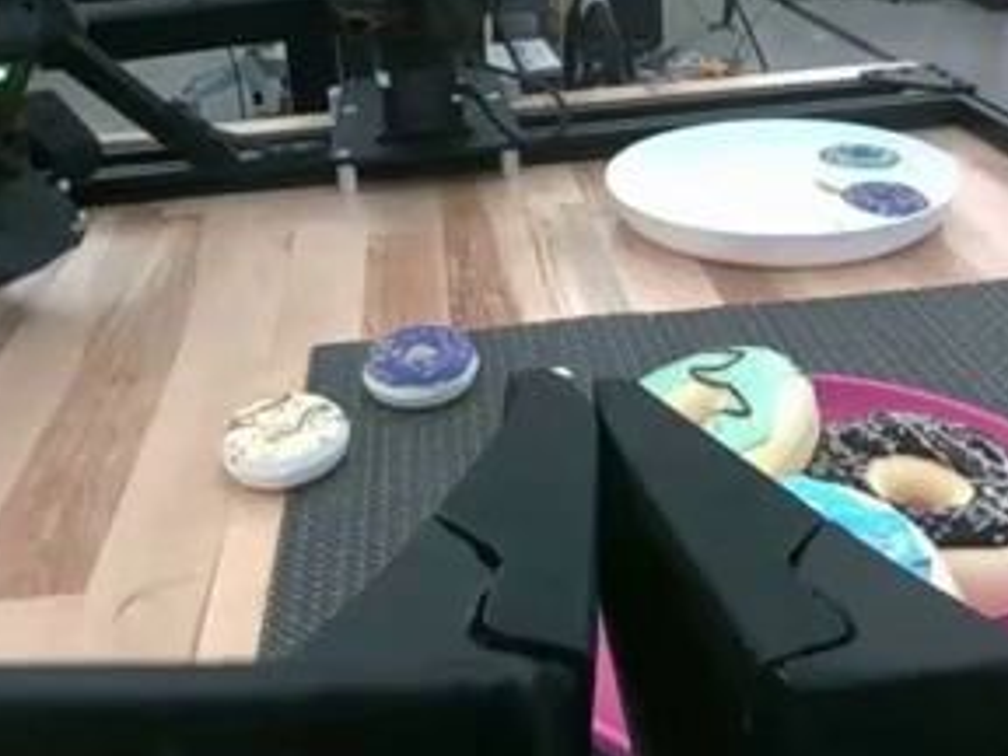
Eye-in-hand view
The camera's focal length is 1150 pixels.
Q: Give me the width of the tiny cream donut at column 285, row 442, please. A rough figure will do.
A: 5 centimeters
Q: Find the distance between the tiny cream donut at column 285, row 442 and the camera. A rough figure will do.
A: 43 centimeters
